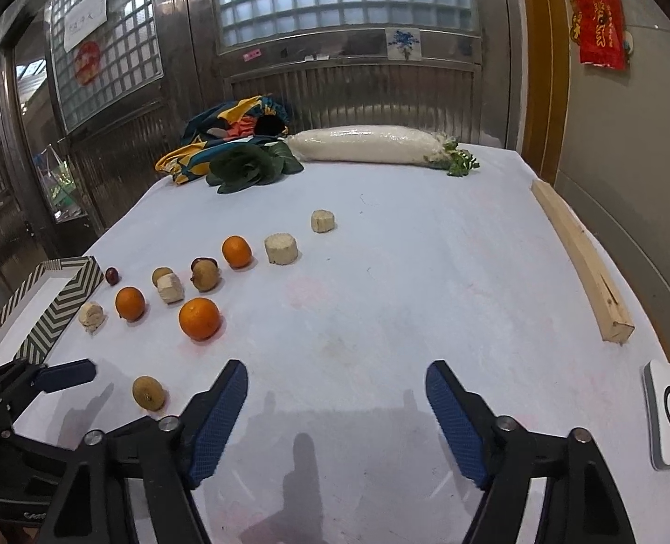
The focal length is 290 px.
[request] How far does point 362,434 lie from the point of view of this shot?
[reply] roughly 15 centimetres
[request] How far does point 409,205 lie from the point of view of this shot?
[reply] roughly 35 centimetres
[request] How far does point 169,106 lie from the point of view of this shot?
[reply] roughly 65 centimetres
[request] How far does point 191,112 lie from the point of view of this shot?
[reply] roughly 66 centimetres
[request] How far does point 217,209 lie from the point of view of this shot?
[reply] roughly 41 centimetres
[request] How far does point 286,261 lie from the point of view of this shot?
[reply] roughly 28 centimetres
